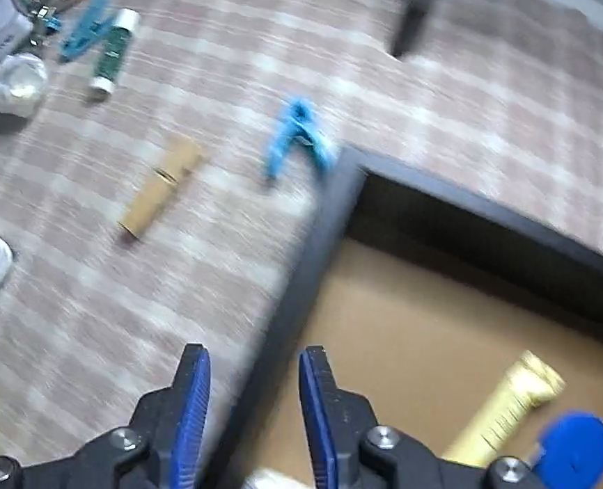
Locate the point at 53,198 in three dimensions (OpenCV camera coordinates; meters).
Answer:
(-0.162, -0.031, 0.248)

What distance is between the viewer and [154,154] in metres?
0.253

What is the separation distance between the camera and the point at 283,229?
239mm

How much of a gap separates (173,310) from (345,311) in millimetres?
95

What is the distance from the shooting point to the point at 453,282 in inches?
8.91

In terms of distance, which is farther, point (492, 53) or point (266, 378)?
point (492, 53)

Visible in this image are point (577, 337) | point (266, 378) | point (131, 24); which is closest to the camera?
point (266, 378)

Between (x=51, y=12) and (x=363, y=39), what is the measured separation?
254 millimetres

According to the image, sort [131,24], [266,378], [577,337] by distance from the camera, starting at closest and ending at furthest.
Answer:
[266,378] → [577,337] → [131,24]

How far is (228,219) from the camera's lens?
24.1 centimetres

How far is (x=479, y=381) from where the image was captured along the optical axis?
213 millimetres

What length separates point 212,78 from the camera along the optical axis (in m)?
0.266

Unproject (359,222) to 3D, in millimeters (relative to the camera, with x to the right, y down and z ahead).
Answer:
(32, -12, 234)

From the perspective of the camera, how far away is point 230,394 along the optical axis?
21.8cm

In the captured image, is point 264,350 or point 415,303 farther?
point 415,303

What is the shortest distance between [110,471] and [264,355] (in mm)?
108

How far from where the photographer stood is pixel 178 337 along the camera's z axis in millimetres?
226

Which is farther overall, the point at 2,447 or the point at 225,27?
the point at 225,27

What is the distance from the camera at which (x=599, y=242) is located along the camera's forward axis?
0.233 metres

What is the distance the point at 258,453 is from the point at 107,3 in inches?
12.77

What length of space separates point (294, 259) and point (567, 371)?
0.178 meters

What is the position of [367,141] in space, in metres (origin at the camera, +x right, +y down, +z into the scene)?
(0.041, -0.062, 0.251)

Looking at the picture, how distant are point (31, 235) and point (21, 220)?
16mm
